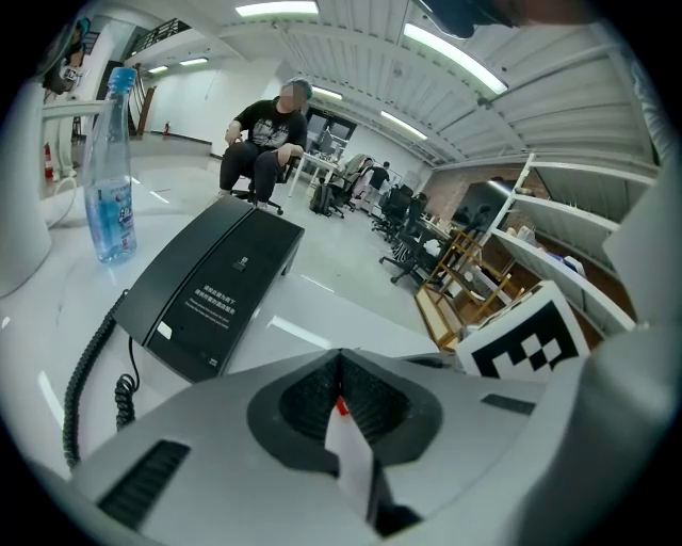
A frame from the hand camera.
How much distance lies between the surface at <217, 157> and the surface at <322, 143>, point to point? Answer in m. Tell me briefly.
Somewhere around 2.80 m.
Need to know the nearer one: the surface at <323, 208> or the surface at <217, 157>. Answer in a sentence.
The surface at <323, 208> is closer to the camera.
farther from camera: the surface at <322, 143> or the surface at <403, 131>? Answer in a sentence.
That's the surface at <403, 131>.
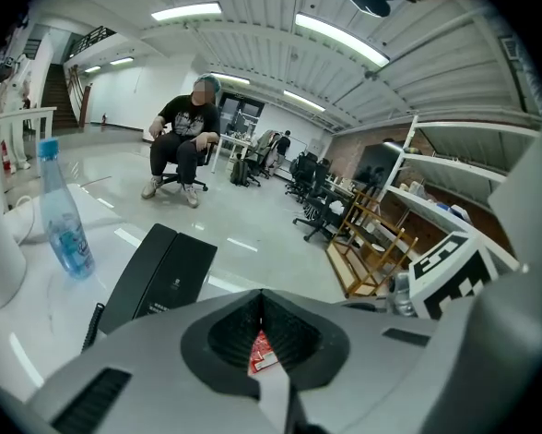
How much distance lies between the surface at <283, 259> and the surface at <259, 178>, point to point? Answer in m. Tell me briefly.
Somewhere around 3.02 m.
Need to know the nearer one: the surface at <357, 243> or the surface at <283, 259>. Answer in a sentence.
The surface at <283, 259> is closer to the camera.
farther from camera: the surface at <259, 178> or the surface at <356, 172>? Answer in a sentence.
That's the surface at <259, 178>.
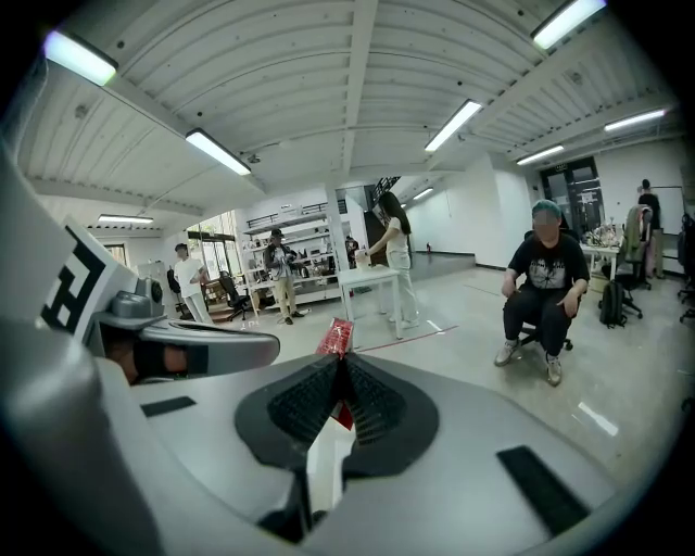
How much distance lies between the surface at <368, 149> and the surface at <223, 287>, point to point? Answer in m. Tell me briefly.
Somewhere around 3.99 m.
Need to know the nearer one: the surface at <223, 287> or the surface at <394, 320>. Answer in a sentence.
The surface at <394, 320> is closer to the camera.
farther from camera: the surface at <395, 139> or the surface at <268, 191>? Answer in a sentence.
That's the surface at <268, 191>.
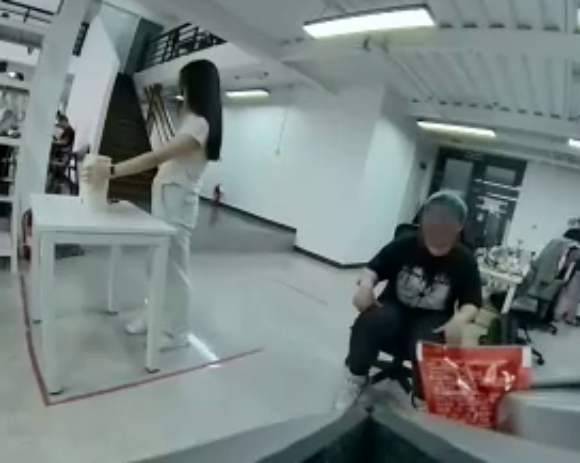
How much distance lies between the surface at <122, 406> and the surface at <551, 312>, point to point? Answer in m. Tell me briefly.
Somewhere around 3.17 m.
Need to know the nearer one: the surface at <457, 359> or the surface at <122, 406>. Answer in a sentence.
The surface at <457, 359> is closer to the camera.
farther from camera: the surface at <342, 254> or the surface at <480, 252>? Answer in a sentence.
That's the surface at <342, 254>.
